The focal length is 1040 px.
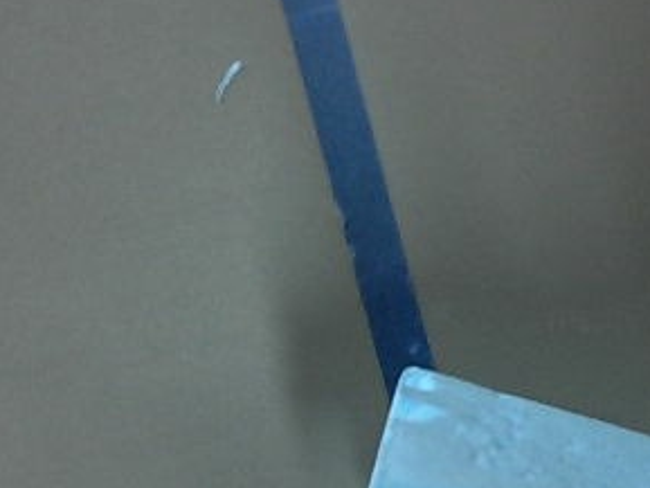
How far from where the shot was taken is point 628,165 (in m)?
0.181

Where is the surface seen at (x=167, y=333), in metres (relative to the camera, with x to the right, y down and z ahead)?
(-0.029, 0.017, 0.201)

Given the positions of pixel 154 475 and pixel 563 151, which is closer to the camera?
pixel 563 151

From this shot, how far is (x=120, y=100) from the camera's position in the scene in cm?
19.6

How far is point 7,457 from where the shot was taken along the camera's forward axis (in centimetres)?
21.0

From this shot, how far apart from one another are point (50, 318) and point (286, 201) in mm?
50

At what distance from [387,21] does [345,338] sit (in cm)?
5.8

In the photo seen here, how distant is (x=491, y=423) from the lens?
0.558 ft

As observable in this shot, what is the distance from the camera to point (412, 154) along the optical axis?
0.617 feet

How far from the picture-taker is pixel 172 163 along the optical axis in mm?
196

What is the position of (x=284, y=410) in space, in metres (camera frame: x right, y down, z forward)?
(-0.007, 0.031, 0.199)

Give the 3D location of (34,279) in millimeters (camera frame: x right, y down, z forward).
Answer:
(-53, 7, 204)

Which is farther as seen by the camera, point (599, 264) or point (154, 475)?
point (154, 475)

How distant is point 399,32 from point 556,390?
71 millimetres

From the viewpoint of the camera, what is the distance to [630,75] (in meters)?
0.179

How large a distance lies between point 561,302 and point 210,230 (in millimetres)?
66

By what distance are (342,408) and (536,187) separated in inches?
2.16

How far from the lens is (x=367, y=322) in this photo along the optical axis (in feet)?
0.636

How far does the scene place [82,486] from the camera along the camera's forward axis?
208 mm

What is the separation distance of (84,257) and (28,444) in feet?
0.126
